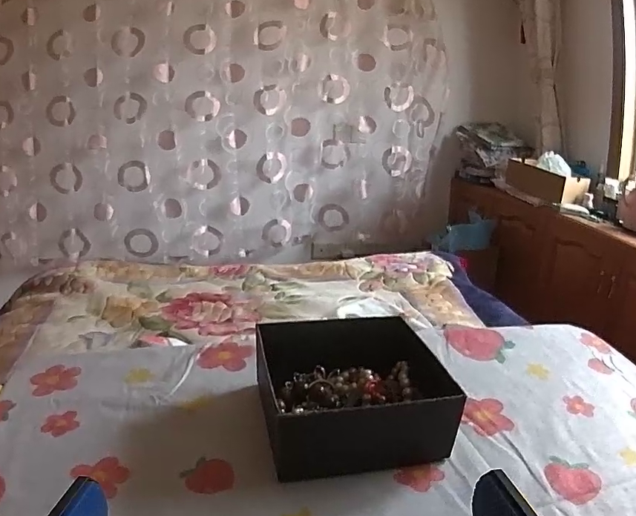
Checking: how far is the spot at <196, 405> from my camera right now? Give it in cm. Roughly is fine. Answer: The depth is 35 cm.
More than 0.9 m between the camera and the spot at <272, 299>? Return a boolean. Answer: True
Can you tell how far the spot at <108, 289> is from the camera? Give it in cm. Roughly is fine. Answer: Around 119 cm.
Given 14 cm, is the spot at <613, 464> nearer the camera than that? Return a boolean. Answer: False
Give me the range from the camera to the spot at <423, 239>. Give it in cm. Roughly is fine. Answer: The camera is 239 cm from the spot at <423, 239>.
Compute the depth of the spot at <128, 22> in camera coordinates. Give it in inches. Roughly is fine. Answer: Close to 69 in.
